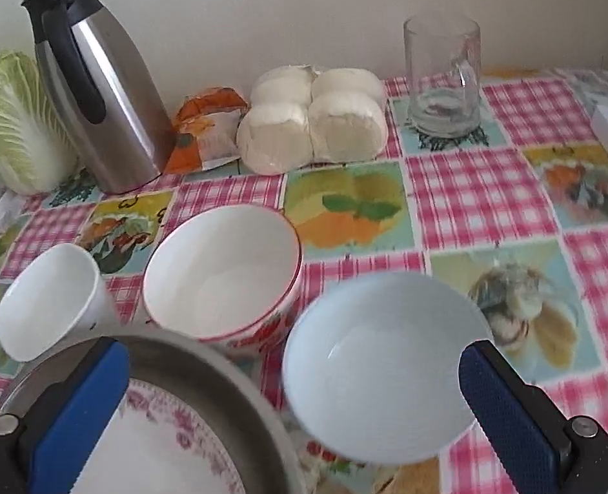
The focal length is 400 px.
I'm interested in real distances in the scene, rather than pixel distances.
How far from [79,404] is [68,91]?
405mm

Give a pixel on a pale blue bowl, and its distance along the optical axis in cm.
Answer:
[379, 369], 22.7 cm

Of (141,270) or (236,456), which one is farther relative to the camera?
(141,270)

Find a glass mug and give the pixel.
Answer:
(446,84)

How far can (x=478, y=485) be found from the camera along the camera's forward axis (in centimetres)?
18.7

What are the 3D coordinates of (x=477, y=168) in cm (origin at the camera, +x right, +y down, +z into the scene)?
(16.8, -7.3, 35.0)

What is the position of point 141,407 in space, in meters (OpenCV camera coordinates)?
(-0.097, 0.098, 0.212)

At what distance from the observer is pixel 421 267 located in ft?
0.975

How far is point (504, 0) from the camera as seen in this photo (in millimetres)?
422

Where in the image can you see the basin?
(264, 422)

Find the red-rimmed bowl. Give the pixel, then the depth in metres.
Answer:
[219,272], 0.313 metres

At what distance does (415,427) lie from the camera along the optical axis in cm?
19.6

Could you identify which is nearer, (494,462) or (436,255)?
(494,462)

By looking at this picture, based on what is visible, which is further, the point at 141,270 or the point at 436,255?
the point at 141,270

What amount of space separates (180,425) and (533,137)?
1.379 feet

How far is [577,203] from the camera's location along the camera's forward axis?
0.971ft

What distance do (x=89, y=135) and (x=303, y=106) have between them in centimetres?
24.8

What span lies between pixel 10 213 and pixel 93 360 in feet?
1.886

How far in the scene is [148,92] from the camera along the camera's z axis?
41.5 centimetres

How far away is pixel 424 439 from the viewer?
0.182m

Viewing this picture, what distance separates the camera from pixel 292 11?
0.466m
